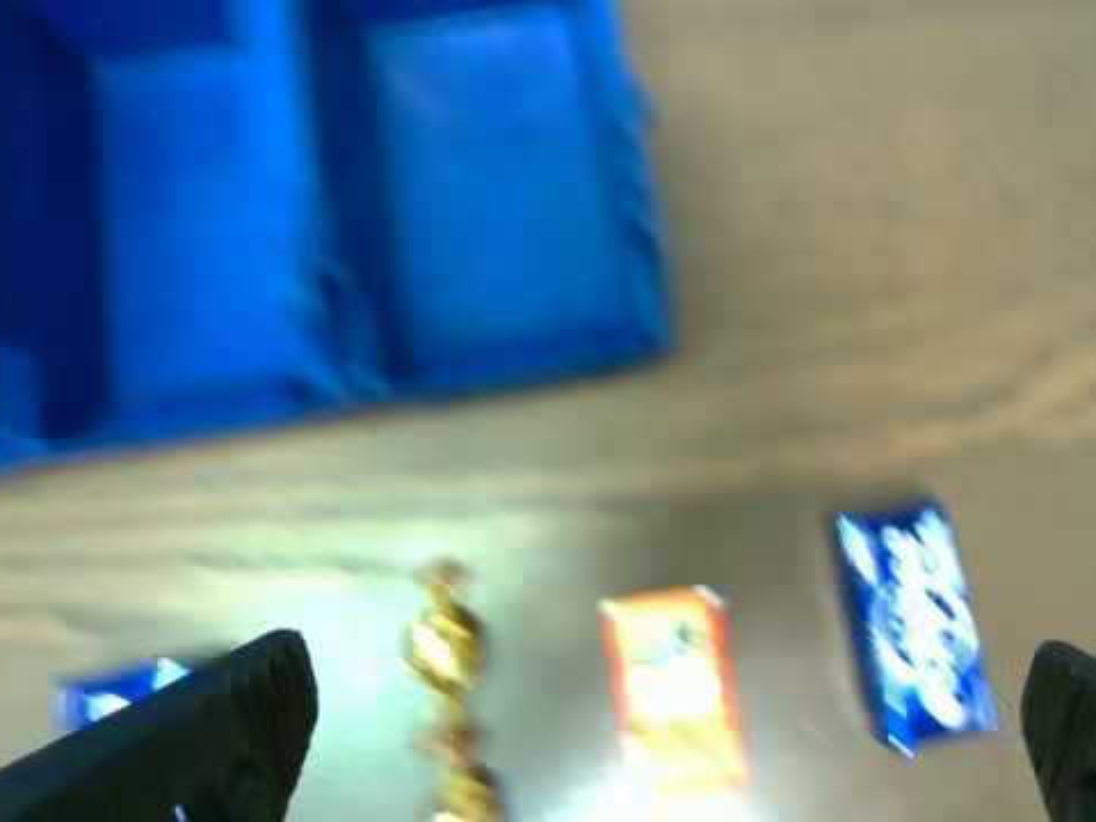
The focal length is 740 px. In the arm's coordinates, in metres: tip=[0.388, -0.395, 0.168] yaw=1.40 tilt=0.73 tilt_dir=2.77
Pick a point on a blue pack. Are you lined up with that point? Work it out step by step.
Blue pack: pixel (916, 622)
Going straight down, the gripper lands at: (597, 631)
Offset right in the image ≈ 0.105 m
Offset up in the image ≈ 0.006 m
Image right, in the arm's axes = (cos(yaw), sin(yaw)) = (cos(1.40), sin(1.40)) = (0.170, 0.985)
Image up, in the arm's axes = (-sin(yaw), cos(yaw)) = (-0.985, 0.170)
Move = offset right × image right + offset up × image up = 0.105 × (0.170, 0.985) + 0.006 × (-0.985, 0.170) = (0.012, 0.104) m
Target = tip + move = (0.388, -0.395) + (0.012, 0.104) = (0.400, -0.291) m
Length of the move = √(0.012² + 0.104²) = 0.105 m
Lined up (within 0.02 m)? 0.105 ≥ 0.02, so no
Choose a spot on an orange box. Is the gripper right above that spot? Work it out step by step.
Orange box: pixel (674, 672)
Going straight down, the gripper lands at: (597, 631)
Offset right in the image ≈ 0.025 m
Offset up in the image ≈ -0.012 m
Image right, in the arm's axes = (cos(yaw), sin(yaw)) = (cos(1.40), sin(1.40)) = (0.170, 0.985)
Image up, in the arm's axes = (-sin(yaw), cos(yaw)) = (-0.985, 0.170)
Move = offset right × image right + offset up × image up = 0.025 × (0.170, 0.985) + (-0.012) × (-0.985, 0.170) = (0.016, 0.023) m
Target = tip + move = (0.388, -0.395) + (0.016, 0.023) = (0.404, -0.372) m
Length of the move = √(0.016² + 0.023²) = 0.028 m
Lined up (within 0.02 m)? 0.028 ≥ 0.02, so no
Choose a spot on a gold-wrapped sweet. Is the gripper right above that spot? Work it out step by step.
Gold-wrapped sweet: pixel (444, 658)
Going straight down, the gripper lands at: (597, 631)
Offset right in the image ≈ -0.051 m
Offset up in the image ≈ -0.010 m
Image right, in the arm's axes = (cos(yaw), sin(yaw)) = (cos(1.40), sin(1.40)) = (0.170, 0.985)
Image up, in the arm's axes = (-sin(yaw), cos(yaw)) = (-0.985, 0.170)
Move = offset right × image right + offset up × image up = -0.051 × (0.170, 0.985) + (-0.010) × (-0.985, 0.170) = (0.001, -0.052) m
Target = tip + move = (0.388, -0.395) + (0.001, -0.052) = (0.389, -0.447) m
Length of the move = √(0.001² + (-0.052)²) = 0.052 m
Lined up (within 0.02 m)? 0.052 ≥ 0.02, so no
